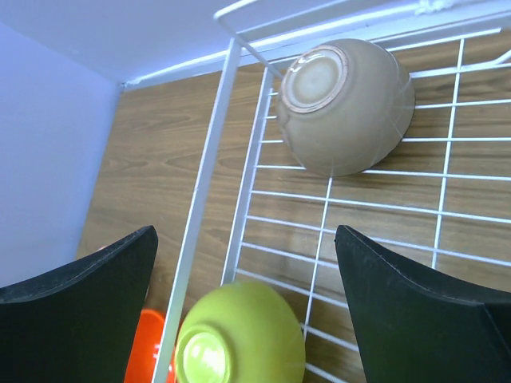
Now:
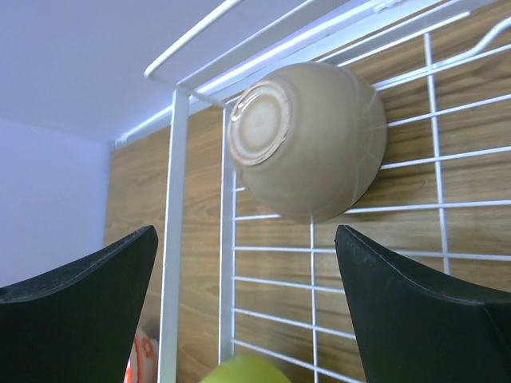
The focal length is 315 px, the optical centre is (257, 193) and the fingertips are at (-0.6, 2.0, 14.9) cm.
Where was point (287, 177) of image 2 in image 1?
[324, 131]
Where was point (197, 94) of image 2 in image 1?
[250, 48]
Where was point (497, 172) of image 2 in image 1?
[489, 163]
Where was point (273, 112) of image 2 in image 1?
[330, 74]
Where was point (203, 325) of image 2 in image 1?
[206, 265]
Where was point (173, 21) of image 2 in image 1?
out of view
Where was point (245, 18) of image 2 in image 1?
out of view
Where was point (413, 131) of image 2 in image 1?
[428, 120]
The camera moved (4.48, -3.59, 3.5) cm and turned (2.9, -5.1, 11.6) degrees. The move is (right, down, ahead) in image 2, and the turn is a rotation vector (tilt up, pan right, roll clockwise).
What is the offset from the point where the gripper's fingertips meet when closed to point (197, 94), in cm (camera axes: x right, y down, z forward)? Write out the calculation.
Match in image 1: (250, 48)
Lens distortion: small
With the camera's turn undone = (250, 48) rotated by (-2.9, 5.1, -11.6) degrees = (251, 69)
Shift in x = 251 − 197 = 54 px
Pixels from centre = 251 − 257 = -6 px
Depth = (focal length × move right − pixels from centre × move ahead) ÷ shift = (315 × 4.48 − (-6) × 3.5) ÷ 54 = (1411.2 − (-21)) ÷ 54 = 1432.2 ÷ 54 = 26.5 cm
Right of the camera = (x − centre x) × depth ÷ focal length = (197 − 257) × 26.5 ÷ 315 = -5.0 cm
Down from the camera = (y − centre y) × depth ÷ focal length = (94 − 193) × 26.5 ÷ 315 = -8.3 cm
Offset = (right, down, depth) − fingertips = (-5.0, -8.3, 26.5) − (-0.6, 2.0, 14.9) = (-4.4, -10.3, 11.6) cm
Would closing now pinch that exact spot? no
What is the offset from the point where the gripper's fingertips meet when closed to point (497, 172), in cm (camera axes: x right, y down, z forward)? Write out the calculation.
Match in image 1: (489, 163)
Lens distortion: small
With the camera's turn undone = (489, 163) rotated by (-2.9, 5.1, -11.6) degrees = (523, 125)
Shift in y = 125 − 172 = -47 px
Pixels from centre = 125 − 193 = -68 px
Depth = (focal length × move down − pixels from centre × move ahead) ÷ shift = (315 × (-3.59) − (-68) × 3.5) ÷ (-47) = (-1130.85 − (-238)) ÷ (-47) = -892.85 ÷ (-47) = 19.0 cm
Right of the camera ≈ 14.7 cm
Down from the camera ≈ -1.3 cm
Offset = (right, down, depth) − fingertips = (14.7, -1.3, 19.0) − (-0.6, 2.0, 14.9) = (15.3, -3.3, 4.1) cm
Would closing now pinch that exact spot? no
